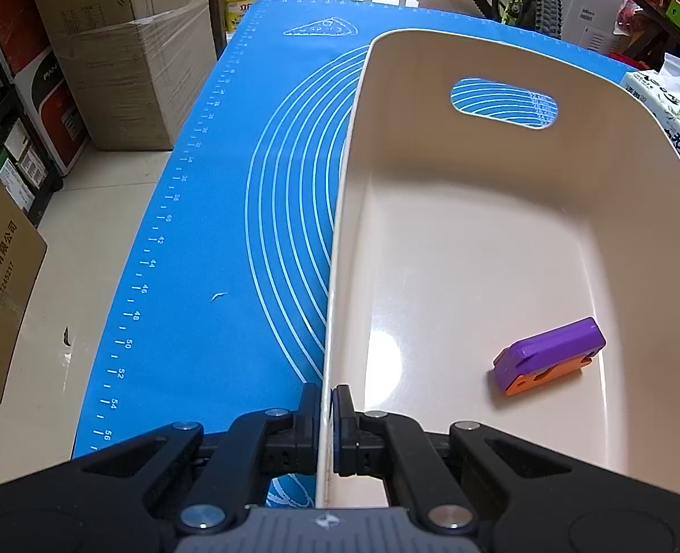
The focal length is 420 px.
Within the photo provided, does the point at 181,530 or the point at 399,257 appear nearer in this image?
the point at 181,530

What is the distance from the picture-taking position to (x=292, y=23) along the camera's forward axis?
0.448 m

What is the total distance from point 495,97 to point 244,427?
1.353 ft

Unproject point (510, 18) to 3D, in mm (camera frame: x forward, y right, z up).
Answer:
(731, 368, 556)

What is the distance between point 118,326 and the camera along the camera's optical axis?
0.240 m

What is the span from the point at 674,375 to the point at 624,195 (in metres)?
0.131

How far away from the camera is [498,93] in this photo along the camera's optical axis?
39.2 centimetres

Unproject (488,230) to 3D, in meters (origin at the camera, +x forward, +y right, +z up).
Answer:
(0.292, 0.108, 0.034)

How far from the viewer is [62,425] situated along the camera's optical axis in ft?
2.009

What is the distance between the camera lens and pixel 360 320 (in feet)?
0.811

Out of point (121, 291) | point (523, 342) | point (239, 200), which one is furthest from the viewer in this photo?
point (239, 200)

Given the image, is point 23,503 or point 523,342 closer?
point 23,503

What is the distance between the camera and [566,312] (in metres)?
0.261

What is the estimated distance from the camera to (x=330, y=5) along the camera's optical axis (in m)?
0.480

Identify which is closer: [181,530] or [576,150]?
[181,530]

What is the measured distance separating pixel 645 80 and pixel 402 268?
41.8cm

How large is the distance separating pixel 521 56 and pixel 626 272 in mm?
162

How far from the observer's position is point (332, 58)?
0.404 meters

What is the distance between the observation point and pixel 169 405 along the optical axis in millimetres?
218

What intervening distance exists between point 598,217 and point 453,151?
0.125 meters

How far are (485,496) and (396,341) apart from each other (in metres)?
0.176

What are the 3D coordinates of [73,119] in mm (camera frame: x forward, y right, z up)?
(874, -680, 412)

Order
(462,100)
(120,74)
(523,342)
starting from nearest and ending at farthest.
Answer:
(523,342), (462,100), (120,74)
